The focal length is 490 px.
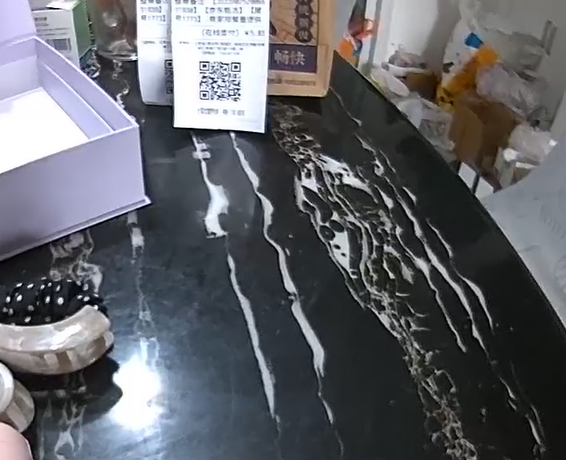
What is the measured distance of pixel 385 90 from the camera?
2.04 m

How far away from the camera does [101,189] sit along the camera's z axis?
0.28 metres

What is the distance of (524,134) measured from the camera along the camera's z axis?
4.999ft

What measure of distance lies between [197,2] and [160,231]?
0.19 meters

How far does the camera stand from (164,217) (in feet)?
0.98

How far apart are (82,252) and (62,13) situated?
290 millimetres

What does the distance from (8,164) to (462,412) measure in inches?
13.38

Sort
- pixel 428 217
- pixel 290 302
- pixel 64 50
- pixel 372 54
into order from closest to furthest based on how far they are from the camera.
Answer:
pixel 290 302, pixel 428 217, pixel 64 50, pixel 372 54

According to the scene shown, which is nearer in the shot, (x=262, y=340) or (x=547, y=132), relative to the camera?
(x=262, y=340)

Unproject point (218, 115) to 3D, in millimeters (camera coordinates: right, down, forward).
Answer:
(-47, -90, 378)

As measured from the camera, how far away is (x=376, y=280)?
0.29 metres

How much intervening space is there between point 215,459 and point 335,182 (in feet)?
0.71

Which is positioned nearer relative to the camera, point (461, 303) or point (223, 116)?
point (461, 303)

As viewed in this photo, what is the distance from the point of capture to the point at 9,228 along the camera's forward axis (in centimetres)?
24.8

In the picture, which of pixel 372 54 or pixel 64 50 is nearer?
pixel 64 50

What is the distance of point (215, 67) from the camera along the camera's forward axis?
0.37 metres

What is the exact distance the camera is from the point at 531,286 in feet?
1.01

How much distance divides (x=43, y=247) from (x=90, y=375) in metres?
0.10

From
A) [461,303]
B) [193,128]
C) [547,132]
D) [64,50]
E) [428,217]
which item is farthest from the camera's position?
[547,132]

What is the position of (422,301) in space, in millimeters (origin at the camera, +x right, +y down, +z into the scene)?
(83, 38, 280)

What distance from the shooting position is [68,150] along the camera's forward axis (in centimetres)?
24.8

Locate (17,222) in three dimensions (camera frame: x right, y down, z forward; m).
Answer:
(-0.148, -0.008, 0.249)

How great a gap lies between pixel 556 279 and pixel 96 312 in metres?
0.75
